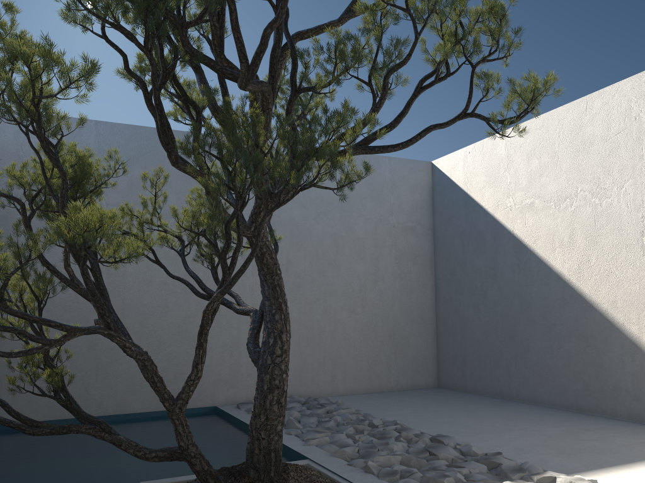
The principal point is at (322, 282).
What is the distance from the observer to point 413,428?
429cm

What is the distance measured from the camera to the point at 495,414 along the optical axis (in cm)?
485

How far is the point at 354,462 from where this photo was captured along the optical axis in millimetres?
3268

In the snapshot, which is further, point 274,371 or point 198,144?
point 274,371

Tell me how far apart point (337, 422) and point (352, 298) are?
1956 mm

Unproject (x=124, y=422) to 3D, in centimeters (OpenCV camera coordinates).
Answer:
(-179, 127, 502)

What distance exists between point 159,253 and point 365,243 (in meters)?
2.31

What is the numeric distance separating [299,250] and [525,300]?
93.0 inches

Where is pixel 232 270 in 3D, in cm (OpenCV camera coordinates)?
(-37, -5, 231)

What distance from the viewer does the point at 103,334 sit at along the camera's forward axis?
2109mm

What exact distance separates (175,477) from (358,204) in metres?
4.02

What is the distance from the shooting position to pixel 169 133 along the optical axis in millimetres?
2260

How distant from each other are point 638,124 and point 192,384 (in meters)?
4.00

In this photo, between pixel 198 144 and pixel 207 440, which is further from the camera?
pixel 207 440

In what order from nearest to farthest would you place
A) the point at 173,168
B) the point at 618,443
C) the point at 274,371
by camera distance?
the point at 274,371 < the point at 618,443 < the point at 173,168

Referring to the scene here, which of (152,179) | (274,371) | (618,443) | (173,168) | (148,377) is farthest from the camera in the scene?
(173,168)

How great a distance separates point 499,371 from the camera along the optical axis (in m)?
5.76

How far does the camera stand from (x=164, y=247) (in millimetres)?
5427

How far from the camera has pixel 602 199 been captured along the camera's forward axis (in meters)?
4.68

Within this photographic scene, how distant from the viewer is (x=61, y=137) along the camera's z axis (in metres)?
2.04

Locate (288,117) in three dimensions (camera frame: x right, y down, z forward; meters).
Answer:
(-0.14, -0.65, 2.21)

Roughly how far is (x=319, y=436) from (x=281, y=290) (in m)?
1.57

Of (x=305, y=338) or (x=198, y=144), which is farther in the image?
(x=305, y=338)
